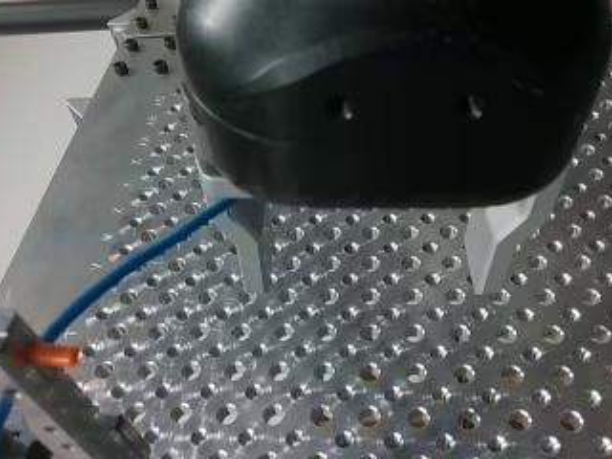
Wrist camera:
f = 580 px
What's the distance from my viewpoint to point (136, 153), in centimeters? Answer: 36.6 centimeters, roughly.
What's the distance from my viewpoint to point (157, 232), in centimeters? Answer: 32.5 centimeters, roughly.
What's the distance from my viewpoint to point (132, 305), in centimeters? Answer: 29.5 centimeters, roughly.
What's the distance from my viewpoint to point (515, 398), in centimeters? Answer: 23.8 centimeters, roughly.
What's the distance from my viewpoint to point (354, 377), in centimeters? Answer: 25.4 centimeters, roughly.
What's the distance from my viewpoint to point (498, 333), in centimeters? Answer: 26.3 centimeters, roughly.
